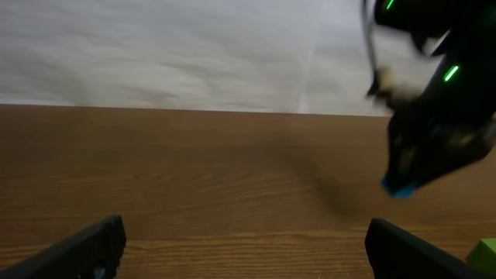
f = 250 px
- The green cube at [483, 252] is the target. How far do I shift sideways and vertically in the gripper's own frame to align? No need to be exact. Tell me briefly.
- Move 27 cm to the right and 17 cm down.
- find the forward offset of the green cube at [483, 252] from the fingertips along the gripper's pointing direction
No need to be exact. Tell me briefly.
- 15 cm along the approach axis.
